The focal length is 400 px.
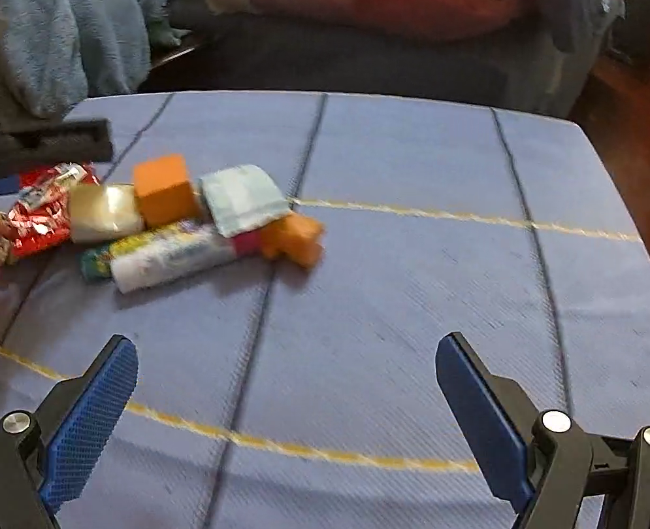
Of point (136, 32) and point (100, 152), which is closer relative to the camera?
point (100, 152)

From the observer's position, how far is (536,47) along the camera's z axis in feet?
1.32

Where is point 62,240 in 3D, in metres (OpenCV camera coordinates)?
(-0.191, -0.014, 0.248)

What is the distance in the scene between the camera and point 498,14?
0.36m

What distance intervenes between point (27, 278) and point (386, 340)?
241mm

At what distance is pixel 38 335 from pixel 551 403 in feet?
0.96

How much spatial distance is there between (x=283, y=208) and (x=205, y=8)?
2.104 ft

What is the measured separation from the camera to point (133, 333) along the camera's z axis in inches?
8.01

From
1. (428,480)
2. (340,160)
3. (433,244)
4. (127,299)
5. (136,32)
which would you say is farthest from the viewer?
(136,32)

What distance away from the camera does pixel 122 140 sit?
33.0 centimetres

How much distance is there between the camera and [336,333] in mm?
205

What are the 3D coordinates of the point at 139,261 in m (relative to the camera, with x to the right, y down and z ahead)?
(-0.105, 0.000, 0.210)

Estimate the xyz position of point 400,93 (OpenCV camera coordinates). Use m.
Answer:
(0.104, -0.221, 0.488)

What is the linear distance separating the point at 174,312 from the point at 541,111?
49.7 centimetres

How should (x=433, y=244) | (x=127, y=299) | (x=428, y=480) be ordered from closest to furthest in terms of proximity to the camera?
(x=428, y=480)
(x=127, y=299)
(x=433, y=244)

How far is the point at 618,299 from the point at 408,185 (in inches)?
6.67

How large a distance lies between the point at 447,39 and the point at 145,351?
455mm

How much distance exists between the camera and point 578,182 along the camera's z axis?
27.9cm

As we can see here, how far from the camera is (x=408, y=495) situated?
152mm

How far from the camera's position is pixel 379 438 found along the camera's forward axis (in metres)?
0.17

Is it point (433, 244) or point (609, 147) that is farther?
point (609, 147)

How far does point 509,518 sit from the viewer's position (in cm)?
14.0

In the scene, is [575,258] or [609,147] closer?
[575,258]
